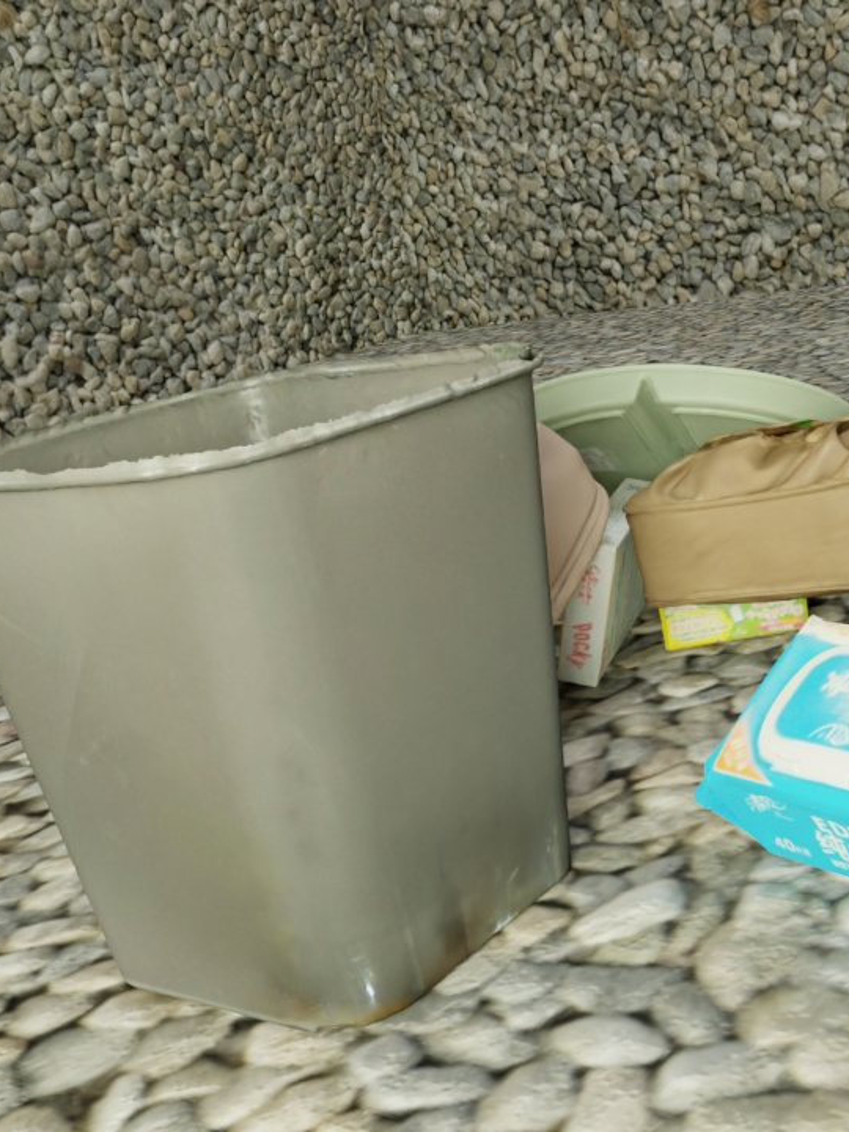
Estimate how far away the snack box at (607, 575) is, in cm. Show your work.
Opposite edges: (648, 482), (567, 682)
Real size ≈ 13.0 cm
Size in the image = √((648 - 567)² + (682 - 482)²) = 216 px
Focal length ≈ 1440 px
Depth = focal length × real size / size in the image = 1440 × 13.0 / 216 = 86.7 cm
